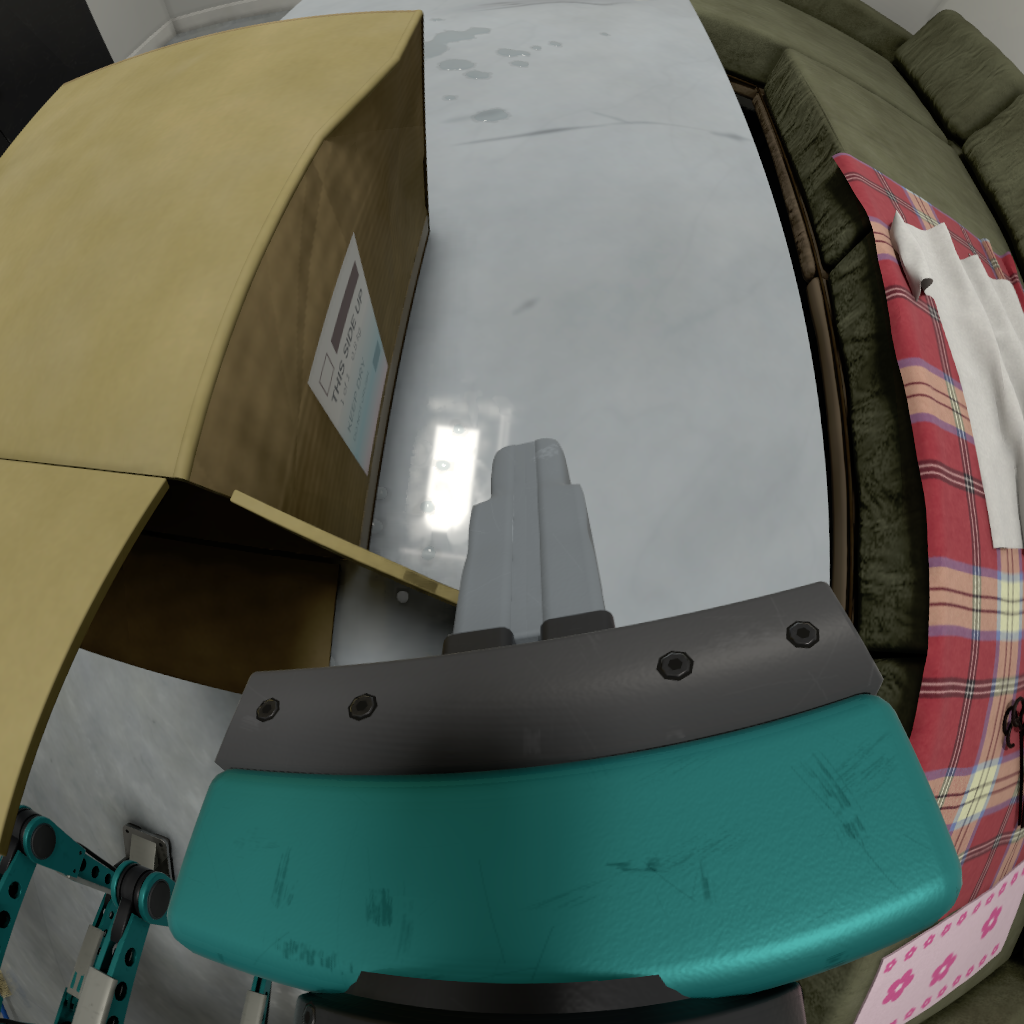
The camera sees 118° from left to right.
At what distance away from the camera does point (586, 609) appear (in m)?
0.084

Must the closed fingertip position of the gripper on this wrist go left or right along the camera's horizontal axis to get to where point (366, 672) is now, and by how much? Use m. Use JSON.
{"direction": "left", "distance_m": 0.029}

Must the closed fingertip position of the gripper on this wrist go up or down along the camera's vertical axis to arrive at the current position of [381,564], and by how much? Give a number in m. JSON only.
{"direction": "down", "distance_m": 0.022}

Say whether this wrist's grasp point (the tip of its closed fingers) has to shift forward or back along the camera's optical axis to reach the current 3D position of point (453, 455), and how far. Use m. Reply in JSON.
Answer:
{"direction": "forward", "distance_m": 0.173}

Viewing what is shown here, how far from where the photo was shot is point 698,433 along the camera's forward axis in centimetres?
34.9

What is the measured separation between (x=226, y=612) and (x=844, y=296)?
3.317 feet

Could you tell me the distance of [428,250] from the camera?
35.8 cm

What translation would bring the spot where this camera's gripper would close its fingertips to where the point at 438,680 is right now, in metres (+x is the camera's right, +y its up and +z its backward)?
(-0.018, -0.033, 0.087)

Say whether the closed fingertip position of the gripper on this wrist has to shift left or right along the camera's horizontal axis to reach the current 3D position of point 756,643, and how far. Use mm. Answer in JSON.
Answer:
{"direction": "right", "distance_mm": 24}

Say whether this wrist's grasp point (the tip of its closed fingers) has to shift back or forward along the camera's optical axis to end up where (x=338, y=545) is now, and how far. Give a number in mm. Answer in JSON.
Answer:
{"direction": "back", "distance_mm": 38}

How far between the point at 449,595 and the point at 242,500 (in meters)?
0.059

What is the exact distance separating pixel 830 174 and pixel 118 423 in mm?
1184

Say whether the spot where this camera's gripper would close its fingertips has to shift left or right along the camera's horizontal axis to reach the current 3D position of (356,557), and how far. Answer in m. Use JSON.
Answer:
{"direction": "left", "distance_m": 0.045}

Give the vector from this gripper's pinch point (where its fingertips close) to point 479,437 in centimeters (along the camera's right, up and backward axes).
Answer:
(-2.9, 4.1, -17.7)

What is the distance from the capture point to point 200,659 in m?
0.277

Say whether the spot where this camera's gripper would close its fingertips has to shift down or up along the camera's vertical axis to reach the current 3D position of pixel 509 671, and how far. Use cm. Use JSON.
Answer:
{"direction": "down", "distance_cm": 3.1}

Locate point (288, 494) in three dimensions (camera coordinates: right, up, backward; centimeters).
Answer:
(-7.7, 0.6, -16.0)

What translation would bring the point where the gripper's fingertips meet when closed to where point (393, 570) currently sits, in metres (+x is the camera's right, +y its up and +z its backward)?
(-0.036, -0.023, 0.037)

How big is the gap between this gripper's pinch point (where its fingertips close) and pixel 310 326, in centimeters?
9.8

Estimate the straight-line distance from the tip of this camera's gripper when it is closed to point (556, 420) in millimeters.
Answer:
194
